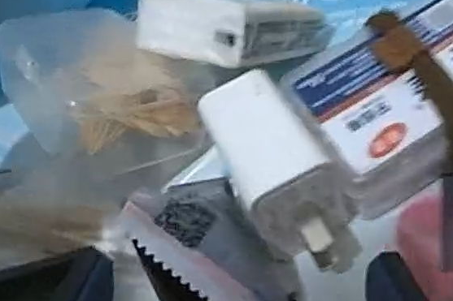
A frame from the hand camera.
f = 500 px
I need the width of the white charger seen at (288, 183).
a. 0.026 m
b. 0.038 m
Answer:
a
how big is the white charger seen at (288, 183) lengthwise
a. 0.066 m
b. 0.145 m
Answer:
a
Find the depth of the white charger seen at (288, 183).
a. 0.367 m
b. 0.124 m
c. 0.178 m
d. 0.255 m
Answer:
b
